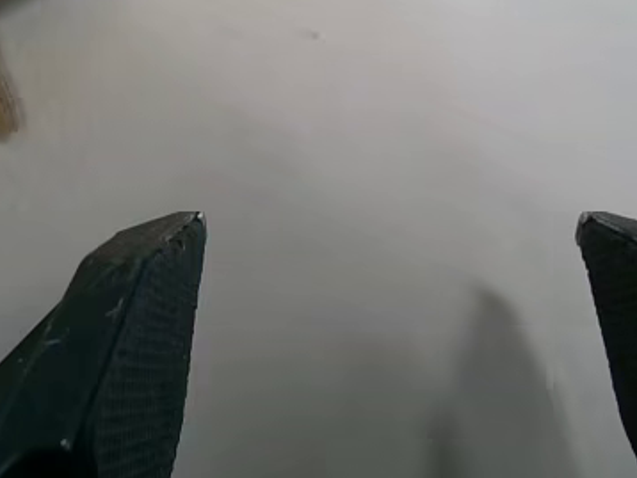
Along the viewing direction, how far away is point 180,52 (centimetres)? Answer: 14.0 centimetres
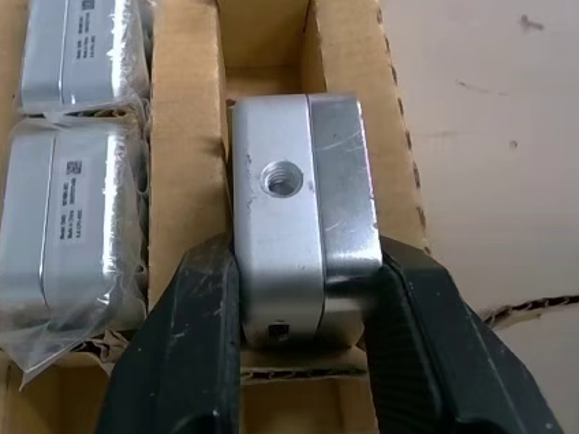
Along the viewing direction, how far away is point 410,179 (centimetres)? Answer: 12.1 centimetres
